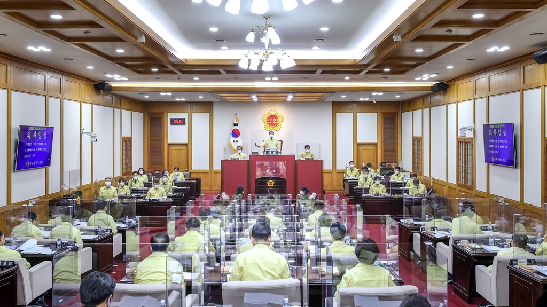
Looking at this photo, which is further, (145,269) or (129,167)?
(129,167)

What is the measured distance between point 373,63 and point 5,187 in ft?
25.0

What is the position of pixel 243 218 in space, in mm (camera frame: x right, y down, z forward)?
(-493, 1065, 6438)

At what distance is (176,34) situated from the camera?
23.5 ft

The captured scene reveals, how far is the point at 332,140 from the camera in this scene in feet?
50.1

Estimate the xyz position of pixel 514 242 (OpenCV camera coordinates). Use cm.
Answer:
(270, 100, 442)

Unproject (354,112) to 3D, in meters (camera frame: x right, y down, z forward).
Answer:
(3.14, -1.59, 15.27)

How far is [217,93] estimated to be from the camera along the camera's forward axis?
12.1 meters

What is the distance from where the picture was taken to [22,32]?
6.00 metres

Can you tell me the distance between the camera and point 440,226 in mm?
6391

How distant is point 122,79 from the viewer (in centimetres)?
1066

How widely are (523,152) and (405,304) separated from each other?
6.84 meters

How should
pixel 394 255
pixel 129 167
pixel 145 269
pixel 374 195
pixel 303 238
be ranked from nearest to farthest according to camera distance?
1. pixel 145 269
2. pixel 394 255
3. pixel 303 238
4. pixel 374 195
5. pixel 129 167

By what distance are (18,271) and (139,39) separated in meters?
3.71

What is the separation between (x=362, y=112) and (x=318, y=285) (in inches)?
484

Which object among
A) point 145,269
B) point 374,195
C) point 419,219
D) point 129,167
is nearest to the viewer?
point 145,269

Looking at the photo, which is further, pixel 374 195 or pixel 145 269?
pixel 374 195

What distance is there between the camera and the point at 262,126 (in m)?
15.3

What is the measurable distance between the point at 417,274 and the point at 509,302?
1.81 metres

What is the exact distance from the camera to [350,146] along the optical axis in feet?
50.2

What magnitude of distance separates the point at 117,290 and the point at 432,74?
30.5 feet

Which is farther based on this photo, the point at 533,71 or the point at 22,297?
the point at 533,71

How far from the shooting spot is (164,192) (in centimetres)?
956
